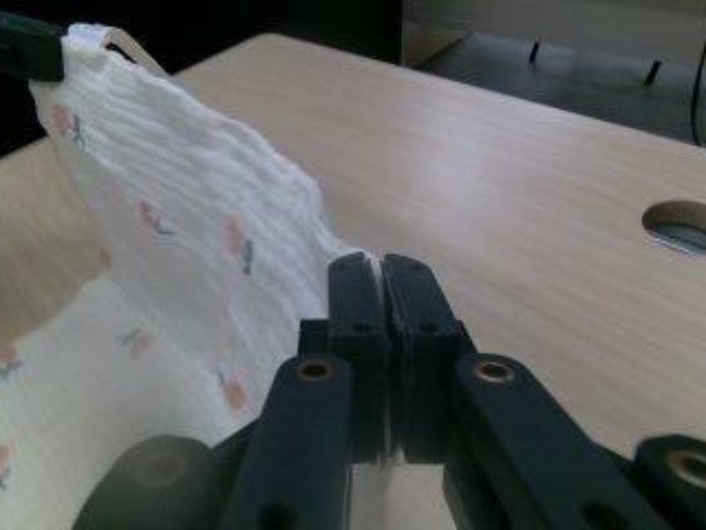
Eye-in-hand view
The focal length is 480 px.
depth reading for the spot at pixel (649, 405): 8.7 inches.
the spot at pixel (612, 272) observed depth: 10.9 inches.
the spot at pixel (80, 409) vs the spot at pixel (667, 126) farther: The spot at pixel (667, 126).
further back: the spot at pixel (660, 96) or the spot at pixel (301, 89): The spot at pixel (660, 96).
camera-to-spot at pixel (230, 87) distance: 21.1 inches.
d(the spot at pixel (301, 89), the spot at pixel (667, 126)): 53.9 inches.
